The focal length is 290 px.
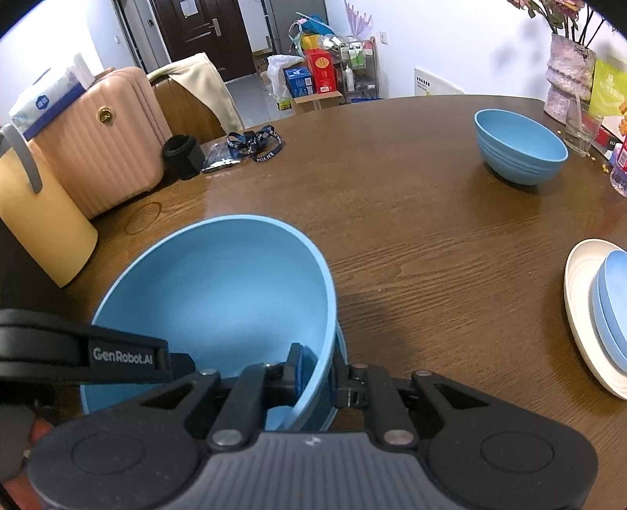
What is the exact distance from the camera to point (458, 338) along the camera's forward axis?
0.743ft

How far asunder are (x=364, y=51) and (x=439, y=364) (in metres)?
1.91

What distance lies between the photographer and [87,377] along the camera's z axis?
6.9 cm

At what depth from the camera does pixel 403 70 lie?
1278mm

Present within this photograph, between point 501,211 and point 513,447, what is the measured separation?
34.3cm

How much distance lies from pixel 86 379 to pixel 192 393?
0.131ft

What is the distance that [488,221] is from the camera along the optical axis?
0.29 m

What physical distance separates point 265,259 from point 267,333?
1.86 inches

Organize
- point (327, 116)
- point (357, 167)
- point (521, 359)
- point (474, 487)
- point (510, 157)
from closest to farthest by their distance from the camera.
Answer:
1. point (474, 487)
2. point (521, 359)
3. point (510, 157)
4. point (357, 167)
5. point (327, 116)

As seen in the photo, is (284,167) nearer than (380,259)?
No

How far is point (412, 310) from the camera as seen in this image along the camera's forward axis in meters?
0.25

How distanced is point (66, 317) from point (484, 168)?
66.5 cm

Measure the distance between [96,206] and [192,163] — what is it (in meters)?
0.21

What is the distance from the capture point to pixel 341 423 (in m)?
0.19

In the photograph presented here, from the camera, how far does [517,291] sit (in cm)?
23.9

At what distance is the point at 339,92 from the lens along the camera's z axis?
1520 millimetres

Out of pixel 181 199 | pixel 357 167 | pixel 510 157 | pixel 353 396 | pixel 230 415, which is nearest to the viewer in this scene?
pixel 230 415

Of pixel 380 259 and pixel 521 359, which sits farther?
pixel 380 259

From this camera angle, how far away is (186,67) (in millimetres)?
494

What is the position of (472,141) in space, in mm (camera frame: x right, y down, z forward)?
(268, -239, 398)

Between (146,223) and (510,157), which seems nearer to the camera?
(510,157)

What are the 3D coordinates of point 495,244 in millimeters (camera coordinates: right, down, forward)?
(200, -42, 275)

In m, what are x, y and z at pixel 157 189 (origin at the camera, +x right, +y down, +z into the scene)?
(-0.284, -0.170, 0.456)
